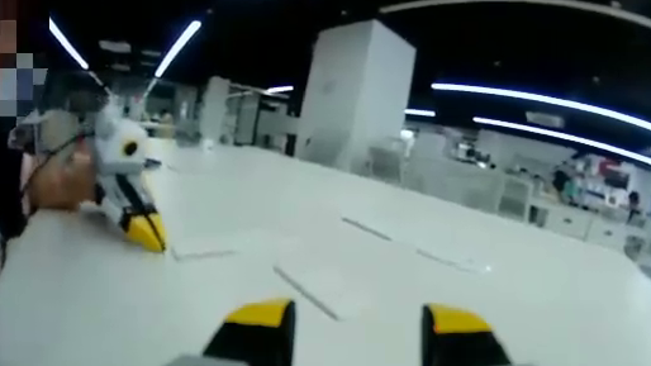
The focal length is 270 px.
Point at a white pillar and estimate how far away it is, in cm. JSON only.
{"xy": [360, 79], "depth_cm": 302.7}
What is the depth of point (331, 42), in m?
3.389
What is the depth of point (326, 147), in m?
3.280
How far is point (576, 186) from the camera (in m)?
3.361
